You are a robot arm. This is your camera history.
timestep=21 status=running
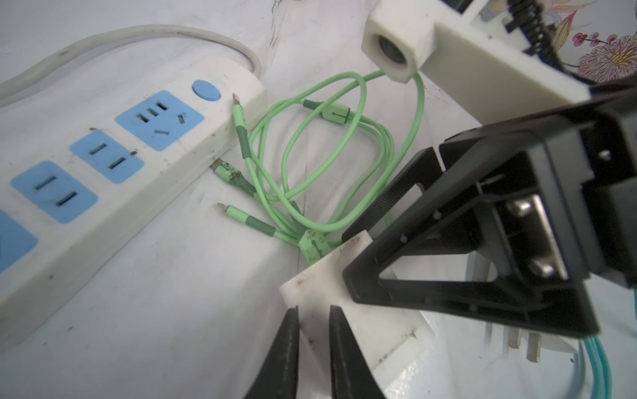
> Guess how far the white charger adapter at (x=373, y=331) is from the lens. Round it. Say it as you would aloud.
four inches
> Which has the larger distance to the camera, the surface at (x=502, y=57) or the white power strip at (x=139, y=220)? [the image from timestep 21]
the white power strip at (x=139, y=220)
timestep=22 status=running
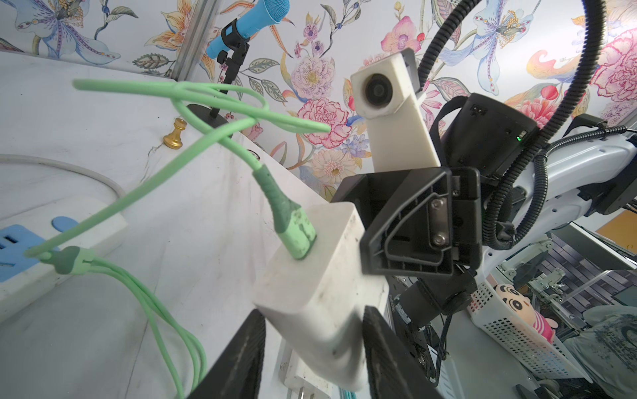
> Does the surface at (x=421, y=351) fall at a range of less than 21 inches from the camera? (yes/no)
yes
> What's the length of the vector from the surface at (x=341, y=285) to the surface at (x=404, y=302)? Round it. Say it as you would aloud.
sixteen inches
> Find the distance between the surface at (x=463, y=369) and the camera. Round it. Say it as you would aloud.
seventeen inches
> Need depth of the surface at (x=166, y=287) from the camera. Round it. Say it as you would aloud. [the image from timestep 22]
nine inches
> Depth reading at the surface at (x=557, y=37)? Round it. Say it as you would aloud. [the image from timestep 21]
sixteen inches
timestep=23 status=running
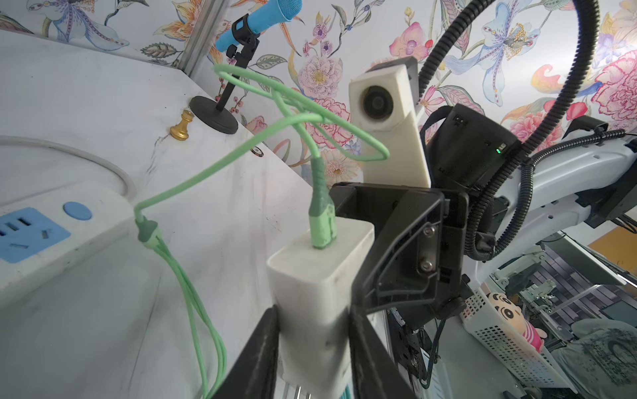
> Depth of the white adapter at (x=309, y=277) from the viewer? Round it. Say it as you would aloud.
three inches
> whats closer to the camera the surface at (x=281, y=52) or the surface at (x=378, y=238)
the surface at (x=378, y=238)
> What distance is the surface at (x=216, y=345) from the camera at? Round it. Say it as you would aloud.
eight inches
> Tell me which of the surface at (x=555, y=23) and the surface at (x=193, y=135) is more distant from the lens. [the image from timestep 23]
the surface at (x=555, y=23)
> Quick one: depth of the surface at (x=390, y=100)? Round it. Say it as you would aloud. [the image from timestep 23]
five inches
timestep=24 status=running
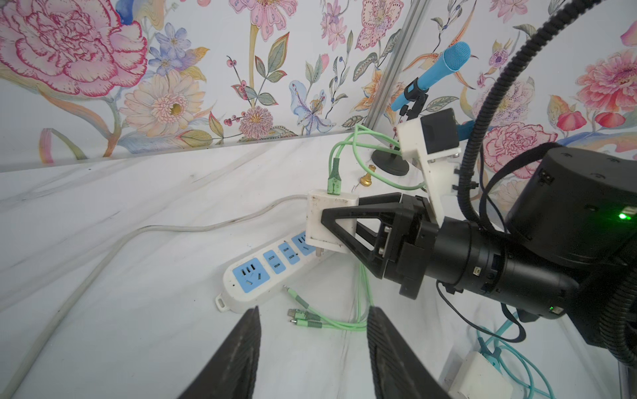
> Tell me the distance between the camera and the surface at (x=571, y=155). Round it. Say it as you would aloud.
six inches
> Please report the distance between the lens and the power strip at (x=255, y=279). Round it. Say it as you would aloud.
eleven inches
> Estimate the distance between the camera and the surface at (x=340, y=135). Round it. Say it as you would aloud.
twenty-eight inches
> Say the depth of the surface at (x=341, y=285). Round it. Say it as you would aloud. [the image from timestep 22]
three inches
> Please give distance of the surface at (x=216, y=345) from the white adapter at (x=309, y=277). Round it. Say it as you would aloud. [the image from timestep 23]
seven inches
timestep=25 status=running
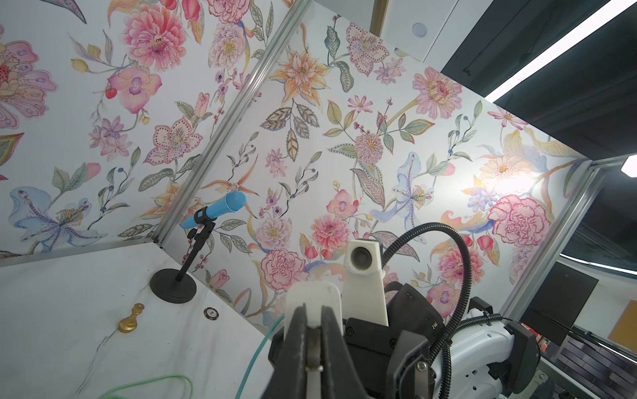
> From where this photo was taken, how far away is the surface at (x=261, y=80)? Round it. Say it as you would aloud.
thirty-one inches
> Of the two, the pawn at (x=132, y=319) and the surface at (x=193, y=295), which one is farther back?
the surface at (x=193, y=295)
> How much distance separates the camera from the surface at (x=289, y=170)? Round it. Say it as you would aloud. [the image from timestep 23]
twenty-four inches
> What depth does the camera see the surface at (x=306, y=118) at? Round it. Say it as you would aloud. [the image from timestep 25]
thirty inches
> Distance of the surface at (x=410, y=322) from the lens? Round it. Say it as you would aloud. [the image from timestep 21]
four inches
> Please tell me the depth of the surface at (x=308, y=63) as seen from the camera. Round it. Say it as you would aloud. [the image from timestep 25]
thirty-one inches
